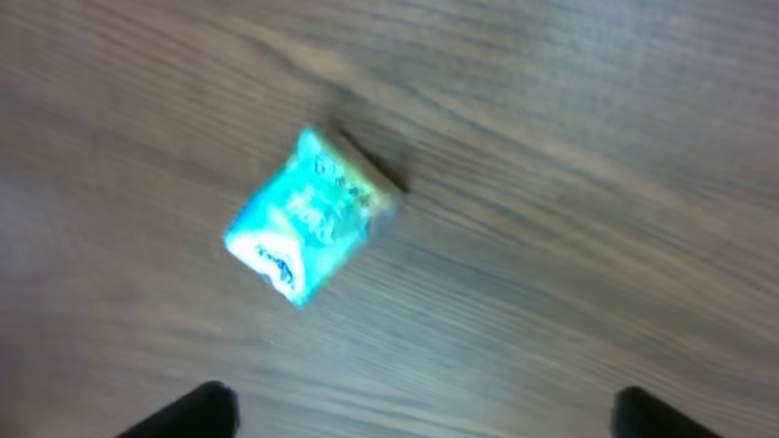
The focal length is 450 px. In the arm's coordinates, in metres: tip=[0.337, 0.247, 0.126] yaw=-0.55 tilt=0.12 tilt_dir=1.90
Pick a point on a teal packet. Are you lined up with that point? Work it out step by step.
Teal packet: at (323, 205)
Spot straight below the gripper: (461, 223)
Error right in the image ≈ -0.059 m
Error up in the image ≈ 0.016 m
Image right, in the arm's axes = (cos(yaw), sin(yaw)) = (cos(-0.55), sin(-0.55)) = (0.853, -0.523)
Image up, in the arm's axes = (-sin(yaw), cos(yaw)) = (0.523, 0.853)
Move = error right × image right + error up × image up = -0.059 × (0.853, -0.523) + 0.016 × (0.523, 0.853) = (-0.042, 0.045) m
New position = tip + move = (0.337, 0.247) + (-0.042, 0.045) = (0.295, 0.292) m
Distance to move = √((-0.042)² + 0.045²) = 0.062 m
Lined up (within 0.02 m)? 0.062 ≥ 0.02, so no
